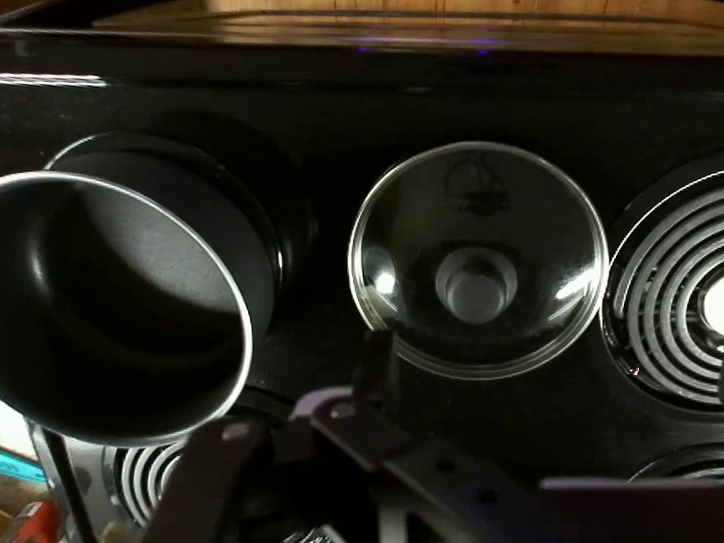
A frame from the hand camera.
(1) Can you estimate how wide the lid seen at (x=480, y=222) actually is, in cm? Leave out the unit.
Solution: 19.5
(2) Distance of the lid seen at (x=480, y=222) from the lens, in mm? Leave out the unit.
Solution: 441
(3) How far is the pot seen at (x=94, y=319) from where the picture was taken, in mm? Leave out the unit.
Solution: 461
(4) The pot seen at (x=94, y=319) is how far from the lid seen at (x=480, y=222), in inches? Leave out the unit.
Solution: 12.0
